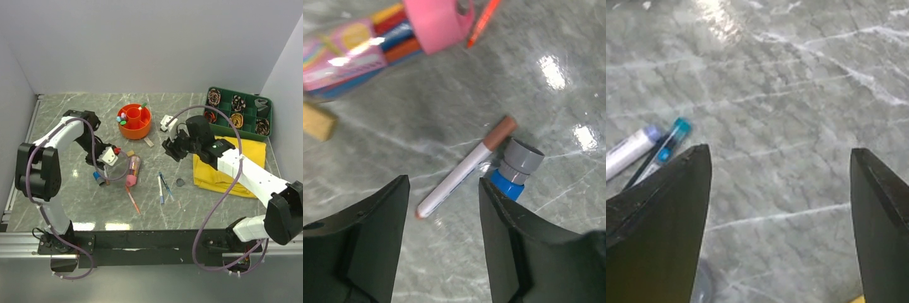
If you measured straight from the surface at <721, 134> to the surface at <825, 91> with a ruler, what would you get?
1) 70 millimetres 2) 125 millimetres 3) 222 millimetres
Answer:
1
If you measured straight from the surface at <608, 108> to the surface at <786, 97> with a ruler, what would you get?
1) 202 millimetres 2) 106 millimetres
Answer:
2
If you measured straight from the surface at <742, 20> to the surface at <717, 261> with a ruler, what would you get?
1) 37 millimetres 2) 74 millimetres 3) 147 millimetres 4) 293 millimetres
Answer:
3
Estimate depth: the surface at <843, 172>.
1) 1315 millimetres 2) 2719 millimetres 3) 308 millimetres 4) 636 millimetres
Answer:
3
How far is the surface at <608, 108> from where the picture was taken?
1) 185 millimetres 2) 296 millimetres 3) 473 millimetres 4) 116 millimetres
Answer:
2
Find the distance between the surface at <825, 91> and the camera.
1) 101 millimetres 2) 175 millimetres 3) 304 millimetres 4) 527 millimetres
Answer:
3
